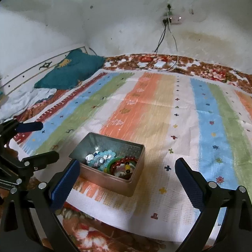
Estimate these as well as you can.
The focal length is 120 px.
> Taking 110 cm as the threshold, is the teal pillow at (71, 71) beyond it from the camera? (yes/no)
no
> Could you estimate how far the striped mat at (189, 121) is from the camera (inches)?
14.8 in
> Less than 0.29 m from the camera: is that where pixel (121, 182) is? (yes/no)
yes
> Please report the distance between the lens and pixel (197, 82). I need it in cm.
62.7 cm
